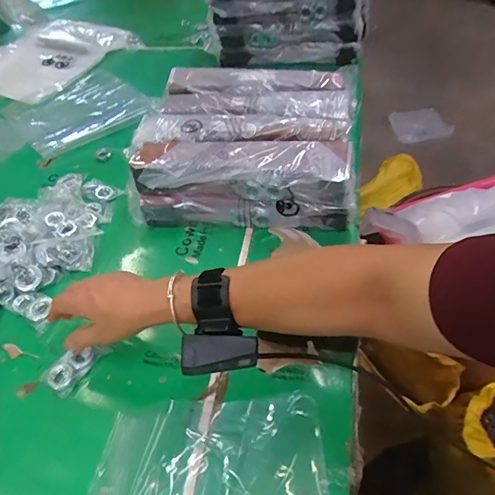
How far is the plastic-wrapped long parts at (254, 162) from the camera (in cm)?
62.0
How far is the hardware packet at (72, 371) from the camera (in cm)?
50.3
